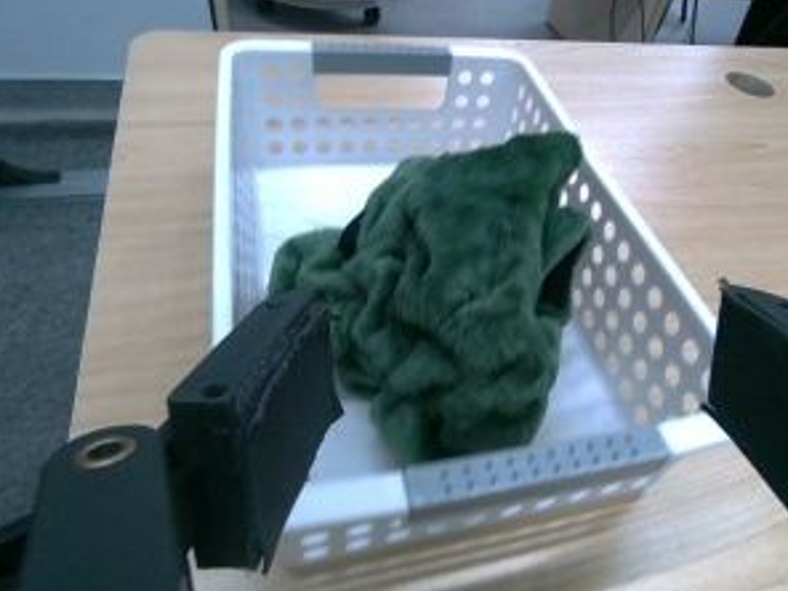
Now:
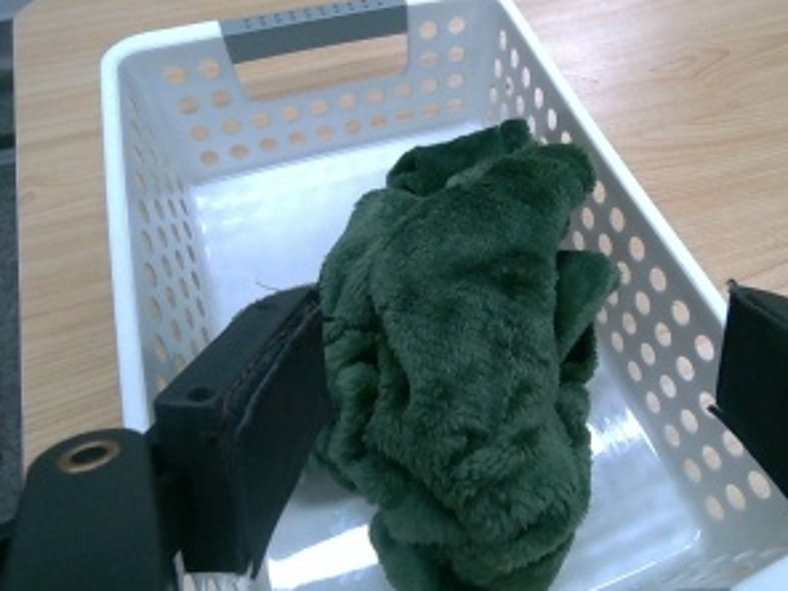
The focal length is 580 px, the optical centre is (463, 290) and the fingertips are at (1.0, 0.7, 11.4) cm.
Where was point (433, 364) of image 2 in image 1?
[450, 242]
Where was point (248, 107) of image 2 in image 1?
[316, 112]
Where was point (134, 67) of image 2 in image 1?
[242, 62]
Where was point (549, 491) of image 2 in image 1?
[527, 339]
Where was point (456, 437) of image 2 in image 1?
[462, 290]
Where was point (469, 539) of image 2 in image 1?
[461, 374]
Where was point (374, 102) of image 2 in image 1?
[413, 128]
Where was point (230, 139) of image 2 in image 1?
[295, 135]
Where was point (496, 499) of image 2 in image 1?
[486, 331]
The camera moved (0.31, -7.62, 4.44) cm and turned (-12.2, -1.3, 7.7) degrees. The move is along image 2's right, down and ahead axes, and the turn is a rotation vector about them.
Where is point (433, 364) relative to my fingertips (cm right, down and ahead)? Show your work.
Match in image 1: (450, 242)
Lens distortion: small
Corrected for the turn = (450, 242) rotated by (12.2, 1.3, -7.7) degrees = (448, 115)
Parallax in y = 115 - 364 = -249 px
Pixels from centre = 115 - 290 = -175 px
Depth = (focal length * move down - pixels from centre * move ahead) / parallax = (580 * (-7.62) - (-175) * 4.44) / (-249) = (-4419.6 - (-777)) / (-249) = -3642.6 / (-249) = 14.6 cm
Right of the camera = (x - centre x) * depth / focal length = (433 - 463) * 14.6 / 580 = -0.8 cm
Down from the camera = (y - centre y) * depth / focal length = (364 - 290) * 14.6 / 580 = 1.9 cm
Offset = (right, down, depth) - fingertips = (-0.8, 1.9, 14.6) - (1.0, 0.7, 11.4) = (-1.8, 1.2, 3.2) cm
If I closed now, would that point be between the fingertips? no
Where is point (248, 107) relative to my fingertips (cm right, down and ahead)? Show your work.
Match in image 1: (316, 112)
Lens distortion: small
Corrected for the turn = (316, 112) rotated by (12.2, 1.3, -7.7) degrees = (284, -10)
Parallax in y = -10 - 107 = -117 px
Pixels from centre = -10 - 290 = -300 px
Depth = (focal length * move down - pixels from centre * move ahead) / parallax = (580 * (-7.62) - (-300) * 4.44) / (-117) = (-4419.6 - (-1332)) / (-117) = -3087.6 / (-117) = 26.4 cm
Right of the camera = (x - centre x) * depth / focal length = (248 - 463) * 26.4 / 580 = -9.8 cm
Down from the camera = (y - centre y) * depth / focal length = (107 - 290) * 26.4 / 580 = -8.3 cm
Offset = (right, down, depth) - fingertips = (-9.8, -8.3, 26.4) - (1.0, 0.7, 11.4) = (-10.8, -9.0, 15.0) cm
If I closed now, would that point be between the fingertips? no
